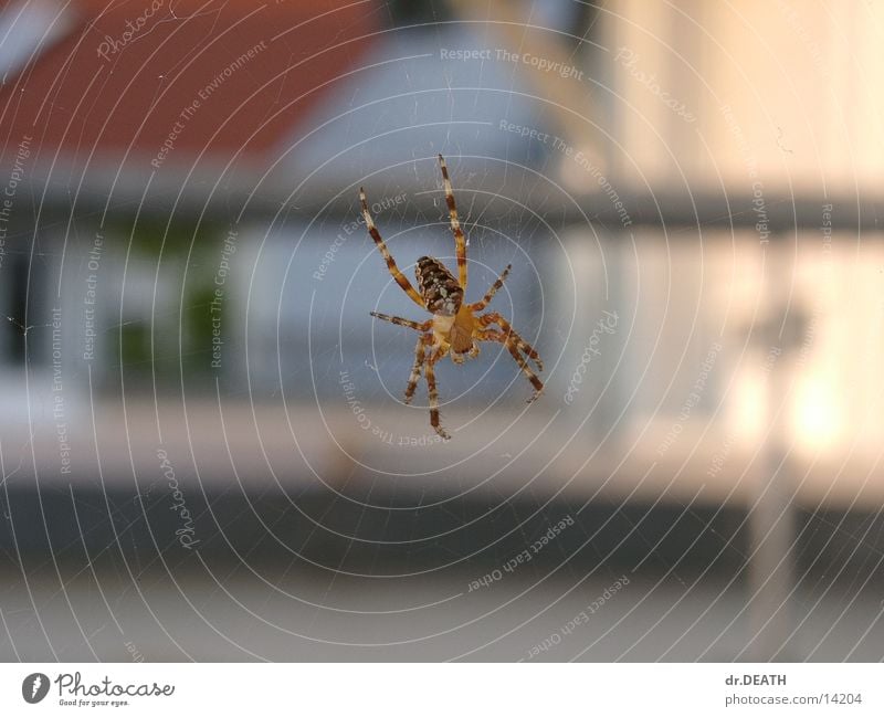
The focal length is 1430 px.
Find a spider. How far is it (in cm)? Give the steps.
Position in the image: (450, 312)
Edges: (361, 188), (529, 402)
Apparent span = √((529 − 361)² + (402 − 188)²) = 272 px
True span ≈ 3.0 cm
Distance from the camera = focal length × true span / apparent span = 1430 × 3.0 / 272 = 15.8 cm
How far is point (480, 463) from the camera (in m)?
0.157
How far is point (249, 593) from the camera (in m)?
0.153
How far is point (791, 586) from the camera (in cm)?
15.8
